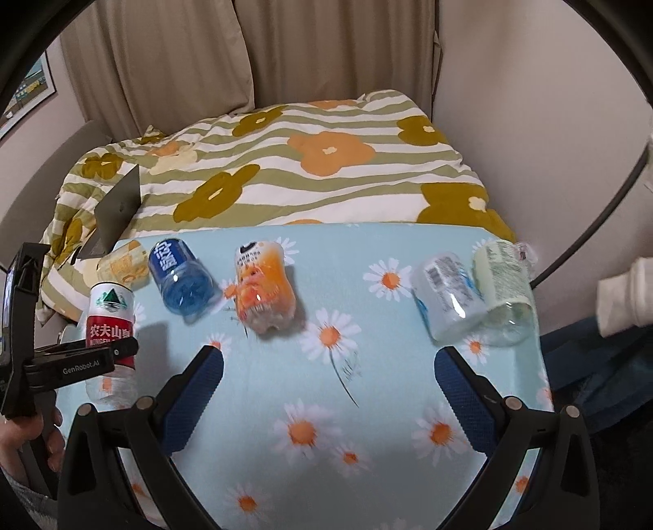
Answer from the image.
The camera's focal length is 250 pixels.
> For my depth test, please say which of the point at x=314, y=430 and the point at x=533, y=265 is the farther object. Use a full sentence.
Of the point at x=314, y=430 and the point at x=533, y=265, the camera is farther from the point at x=533, y=265.
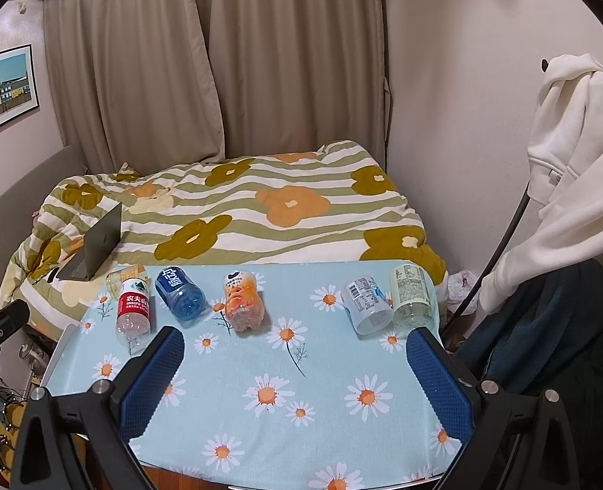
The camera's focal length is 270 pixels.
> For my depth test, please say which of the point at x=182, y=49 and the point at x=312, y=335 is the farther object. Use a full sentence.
Of the point at x=182, y=49 and the point at x=312, y=335, the camera is farther from the point at x=182, y=49.
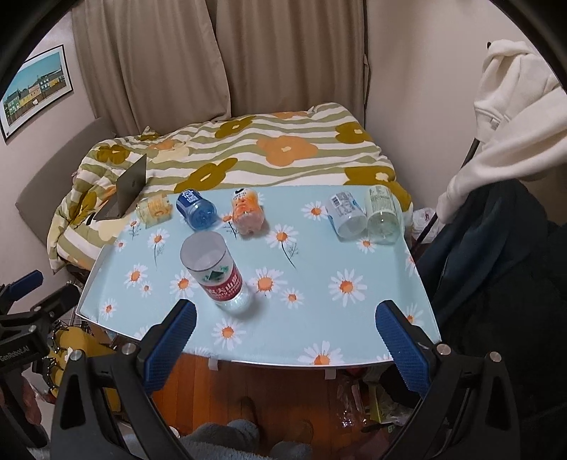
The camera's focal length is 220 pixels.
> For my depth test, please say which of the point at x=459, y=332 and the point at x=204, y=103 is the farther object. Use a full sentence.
Of the point at x=459, y=332 and the point at x=204, y=103, the camera is farther from the point at x=204, y=103.
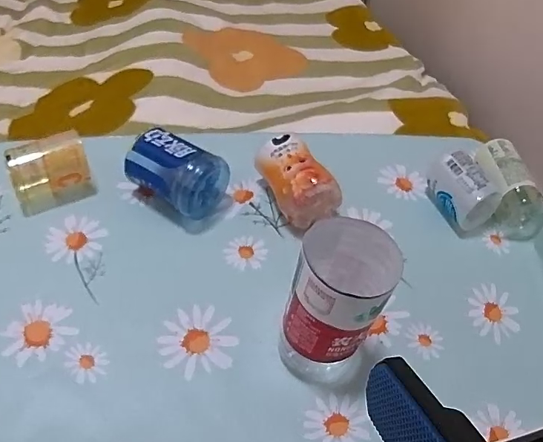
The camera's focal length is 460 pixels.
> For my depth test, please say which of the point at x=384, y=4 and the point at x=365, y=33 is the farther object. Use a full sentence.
Of the point at x=384, y=4 and the point at x=365, y=33, the camera is farther from the point at x=384, y=4.
